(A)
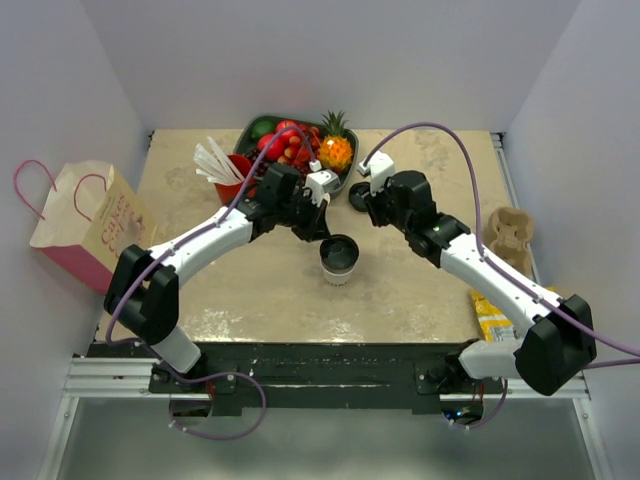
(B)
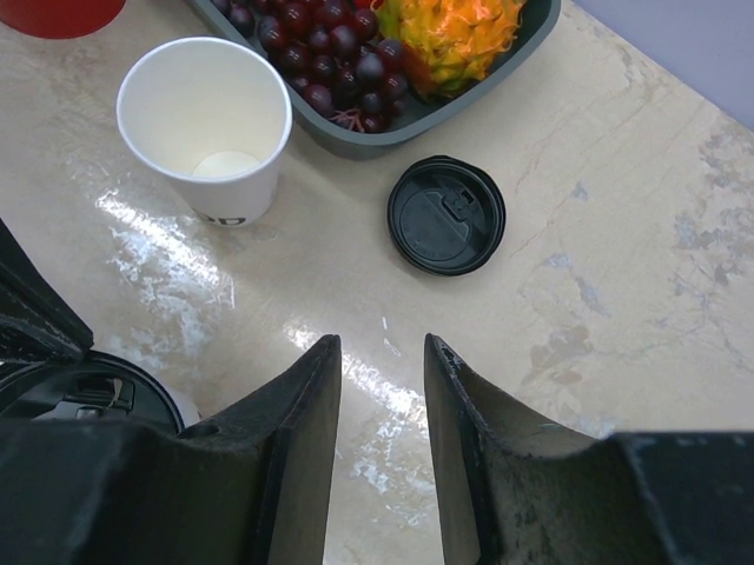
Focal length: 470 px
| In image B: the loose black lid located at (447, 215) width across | 9.1 cm |
